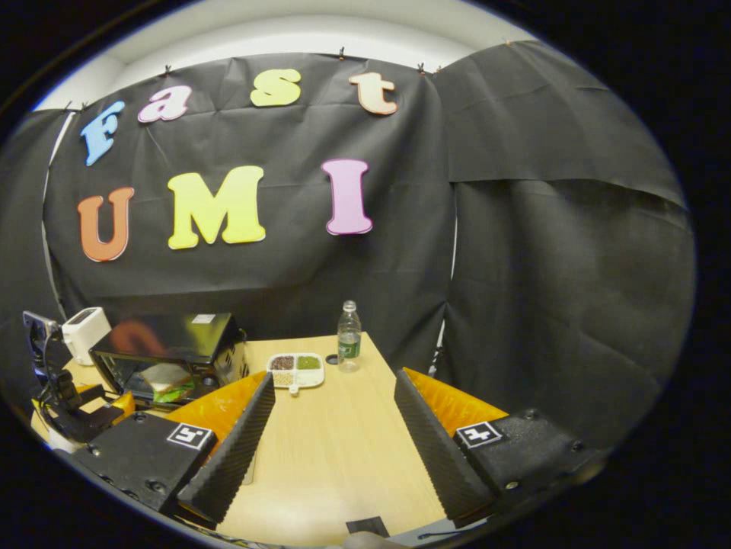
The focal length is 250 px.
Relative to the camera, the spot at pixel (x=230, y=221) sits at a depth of 709 mm.
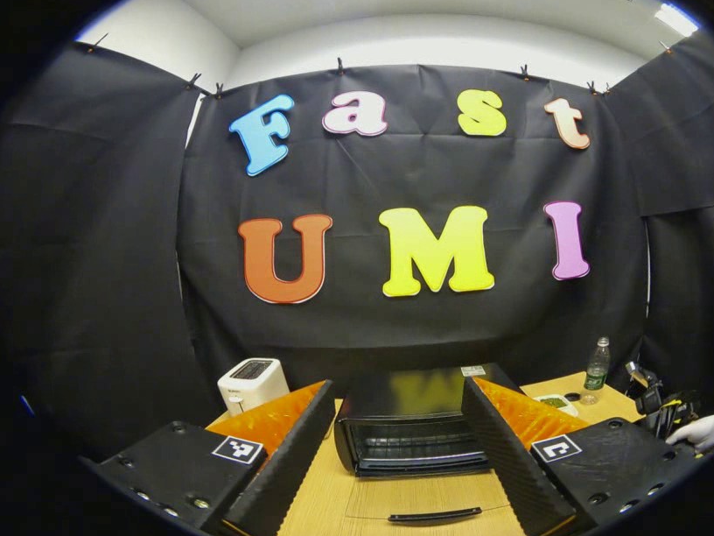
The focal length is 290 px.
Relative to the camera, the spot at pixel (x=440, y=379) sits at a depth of 481 mm.
